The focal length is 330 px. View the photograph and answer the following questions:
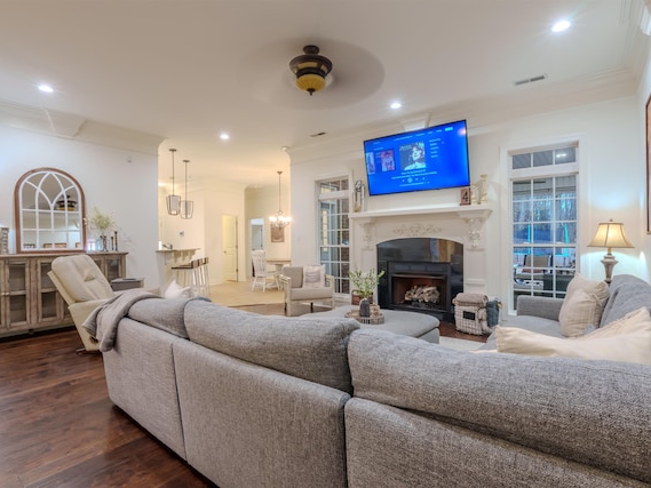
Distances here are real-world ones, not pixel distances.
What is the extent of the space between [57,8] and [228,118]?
221cm

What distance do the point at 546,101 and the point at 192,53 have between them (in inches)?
153

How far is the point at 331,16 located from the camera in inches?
98.8

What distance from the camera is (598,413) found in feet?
2.04

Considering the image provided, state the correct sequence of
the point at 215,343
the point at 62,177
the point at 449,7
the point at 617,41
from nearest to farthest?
the point at 215,343
the point at 449,7
the point at 617,41
the point at 62,177

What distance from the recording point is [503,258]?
163 inches

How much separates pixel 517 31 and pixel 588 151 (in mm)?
1780

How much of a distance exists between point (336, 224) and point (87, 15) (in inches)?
164

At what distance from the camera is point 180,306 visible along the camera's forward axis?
1701 millimetres

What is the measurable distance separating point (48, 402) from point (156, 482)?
4.61ft

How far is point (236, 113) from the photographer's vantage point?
433 cm

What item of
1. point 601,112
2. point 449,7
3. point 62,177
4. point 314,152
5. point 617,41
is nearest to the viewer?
point 449,7

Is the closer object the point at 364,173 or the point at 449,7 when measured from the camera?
the point at 449,7

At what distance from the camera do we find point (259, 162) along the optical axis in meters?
6.96

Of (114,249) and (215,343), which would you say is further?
(114,249)

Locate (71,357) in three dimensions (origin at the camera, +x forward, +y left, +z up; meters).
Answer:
(3.27, 2.56, -1.14)

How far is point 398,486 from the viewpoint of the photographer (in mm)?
855

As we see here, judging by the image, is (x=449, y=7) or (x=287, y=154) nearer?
(x=449, y=7)

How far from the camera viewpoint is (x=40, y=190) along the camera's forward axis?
433 centimetres

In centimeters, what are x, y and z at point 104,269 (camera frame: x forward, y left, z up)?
(457, 310, -35)

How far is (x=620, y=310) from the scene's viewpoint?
175 cm

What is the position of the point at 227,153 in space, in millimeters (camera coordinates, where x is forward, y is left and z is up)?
(6206, 1871, 1717)

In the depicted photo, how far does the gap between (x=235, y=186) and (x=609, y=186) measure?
313 inches
